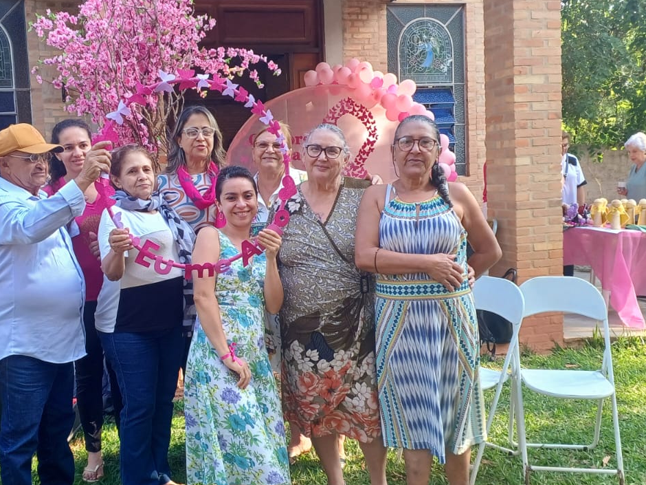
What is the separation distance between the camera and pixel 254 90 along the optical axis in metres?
11.2

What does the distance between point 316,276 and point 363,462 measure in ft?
4.60

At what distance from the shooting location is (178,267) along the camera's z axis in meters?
2.87

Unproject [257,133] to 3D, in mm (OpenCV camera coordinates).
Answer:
(-374, -619, 3859)

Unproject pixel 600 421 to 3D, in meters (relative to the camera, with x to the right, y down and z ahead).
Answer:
(1.52, 0.99, 3.94)

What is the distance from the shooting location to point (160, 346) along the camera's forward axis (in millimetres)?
3006

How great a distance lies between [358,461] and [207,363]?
1.44m

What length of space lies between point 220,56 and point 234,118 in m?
6.66

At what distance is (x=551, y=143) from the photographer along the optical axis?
18.9 feet

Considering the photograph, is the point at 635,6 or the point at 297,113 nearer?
the point at 297,113

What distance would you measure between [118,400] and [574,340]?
420 centimetres

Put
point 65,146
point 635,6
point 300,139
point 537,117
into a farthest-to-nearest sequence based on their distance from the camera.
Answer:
point 635,6 > point 537,117 > point 300,139 > point 65,146

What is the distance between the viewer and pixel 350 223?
2950 mm

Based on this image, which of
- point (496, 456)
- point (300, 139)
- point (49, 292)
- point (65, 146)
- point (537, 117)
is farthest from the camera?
point (537, 117)

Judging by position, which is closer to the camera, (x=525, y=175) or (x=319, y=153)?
(x=319, y=153)

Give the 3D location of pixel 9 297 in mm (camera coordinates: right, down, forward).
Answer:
(-1248, 220, 2630)

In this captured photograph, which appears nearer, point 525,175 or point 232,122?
point 525,175

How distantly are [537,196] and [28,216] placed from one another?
434cm

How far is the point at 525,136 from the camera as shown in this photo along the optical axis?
571 centimetres

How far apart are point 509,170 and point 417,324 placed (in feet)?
10.7

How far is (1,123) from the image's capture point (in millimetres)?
7674

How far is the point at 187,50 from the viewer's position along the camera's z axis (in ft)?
16.5

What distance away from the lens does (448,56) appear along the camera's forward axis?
9206mm
